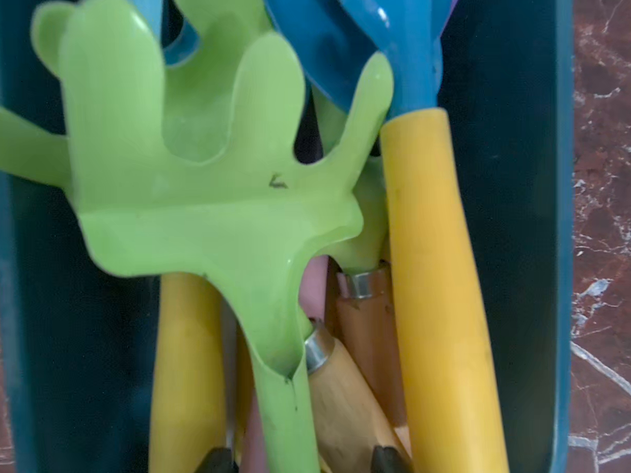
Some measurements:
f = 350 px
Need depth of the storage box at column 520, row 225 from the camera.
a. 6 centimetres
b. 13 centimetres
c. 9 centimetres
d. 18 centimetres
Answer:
b. 13 centimetres
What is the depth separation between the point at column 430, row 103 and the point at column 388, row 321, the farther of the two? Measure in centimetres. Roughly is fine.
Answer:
2 centimetres
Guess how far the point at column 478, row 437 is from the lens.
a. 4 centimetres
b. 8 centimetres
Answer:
b. 8 centimetres
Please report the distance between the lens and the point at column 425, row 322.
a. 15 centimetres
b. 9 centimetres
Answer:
b. 9 centimetres
